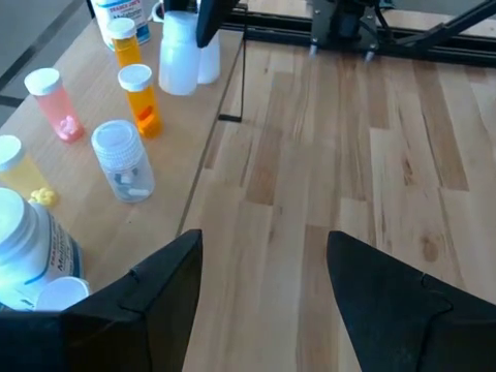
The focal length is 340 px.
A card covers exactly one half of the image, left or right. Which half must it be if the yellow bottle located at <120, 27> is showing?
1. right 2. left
1
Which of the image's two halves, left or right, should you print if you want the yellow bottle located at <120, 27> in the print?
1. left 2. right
1
